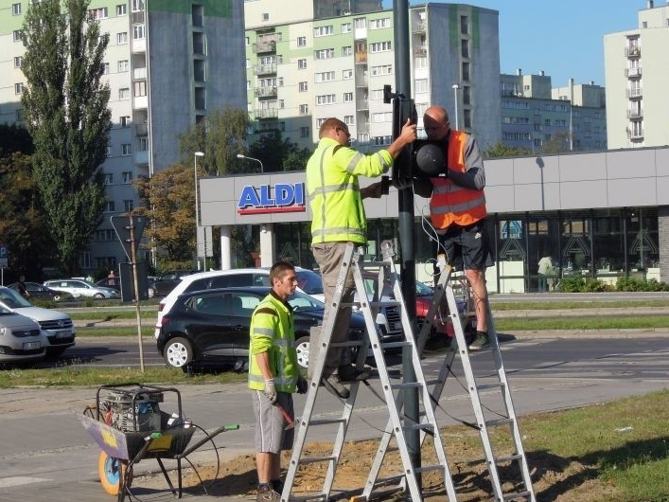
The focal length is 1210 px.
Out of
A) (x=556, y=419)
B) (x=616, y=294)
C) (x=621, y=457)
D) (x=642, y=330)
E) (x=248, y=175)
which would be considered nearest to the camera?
(x=621, y=457)

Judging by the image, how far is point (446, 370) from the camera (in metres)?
8.86

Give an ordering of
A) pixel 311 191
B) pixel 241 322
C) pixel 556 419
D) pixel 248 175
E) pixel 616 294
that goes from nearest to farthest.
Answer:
pixel 311 191 < pixel 556 419 < pixel 241 322 < pixel 616 294 < pixel 248 175

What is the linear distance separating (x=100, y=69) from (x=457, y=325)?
238 ft

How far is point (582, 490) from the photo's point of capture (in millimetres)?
9021

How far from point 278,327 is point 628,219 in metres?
42.9

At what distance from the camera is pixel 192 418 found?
15.3 meters

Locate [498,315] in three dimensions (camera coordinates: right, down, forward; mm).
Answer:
(4868, 1928, 35936)

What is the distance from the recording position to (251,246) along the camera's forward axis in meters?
69.7

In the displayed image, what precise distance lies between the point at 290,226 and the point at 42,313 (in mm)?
32226

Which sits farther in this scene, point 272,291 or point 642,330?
point 642,330

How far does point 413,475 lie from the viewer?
7.92m

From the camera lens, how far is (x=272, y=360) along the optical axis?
9218mm

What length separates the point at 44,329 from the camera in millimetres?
27280

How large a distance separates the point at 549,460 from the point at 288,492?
2.55m

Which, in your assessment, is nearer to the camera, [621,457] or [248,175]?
[621,457]

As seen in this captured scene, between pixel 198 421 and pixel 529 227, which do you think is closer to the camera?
pixel 198 421

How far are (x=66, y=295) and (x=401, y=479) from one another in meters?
65.7

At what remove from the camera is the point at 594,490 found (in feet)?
29.5

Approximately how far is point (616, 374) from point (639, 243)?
1242 inches

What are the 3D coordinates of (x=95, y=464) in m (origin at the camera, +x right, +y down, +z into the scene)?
(-2.37, 2.11, 11.94)

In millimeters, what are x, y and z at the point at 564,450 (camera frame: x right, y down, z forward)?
(2033, 1761, 10678)

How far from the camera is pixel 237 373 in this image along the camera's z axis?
72.5 ft
